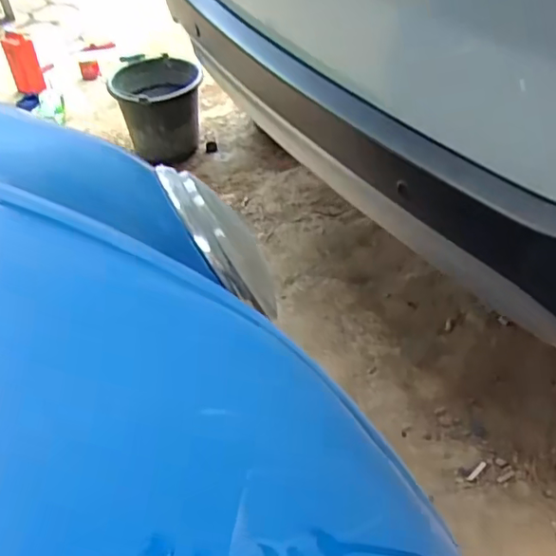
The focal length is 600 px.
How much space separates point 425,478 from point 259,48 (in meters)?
0.739

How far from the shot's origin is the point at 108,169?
23.02 inches

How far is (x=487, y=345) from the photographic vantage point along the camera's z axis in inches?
47.07

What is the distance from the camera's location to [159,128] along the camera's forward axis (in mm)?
1486

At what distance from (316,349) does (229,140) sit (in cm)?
83.0

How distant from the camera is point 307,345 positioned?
1.189m

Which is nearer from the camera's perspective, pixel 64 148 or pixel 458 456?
pixel 64 148

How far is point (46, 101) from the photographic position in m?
1.834

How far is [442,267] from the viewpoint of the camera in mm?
753

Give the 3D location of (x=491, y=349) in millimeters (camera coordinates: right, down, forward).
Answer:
(425, 143, 1187)

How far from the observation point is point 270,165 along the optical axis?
163.8 cm

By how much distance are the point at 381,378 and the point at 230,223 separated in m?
0.608

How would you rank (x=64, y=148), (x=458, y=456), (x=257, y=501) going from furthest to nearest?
(x=458, y=456), (x=64, y=148), (x=257, y=501)

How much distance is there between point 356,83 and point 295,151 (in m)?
0.198

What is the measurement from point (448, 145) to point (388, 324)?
64.1 cm

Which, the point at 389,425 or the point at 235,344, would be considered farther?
the point at 389,425

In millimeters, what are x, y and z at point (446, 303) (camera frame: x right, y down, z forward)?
(358, 53, 1264)

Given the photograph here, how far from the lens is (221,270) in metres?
0.628

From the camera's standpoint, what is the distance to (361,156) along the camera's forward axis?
0.747 meters

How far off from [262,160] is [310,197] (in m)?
0.216

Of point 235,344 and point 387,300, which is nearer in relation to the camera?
point 235,344

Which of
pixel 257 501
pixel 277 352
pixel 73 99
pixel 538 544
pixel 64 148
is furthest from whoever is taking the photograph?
pixel 73 99

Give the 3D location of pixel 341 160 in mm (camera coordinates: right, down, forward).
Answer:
(84, -156, 792)
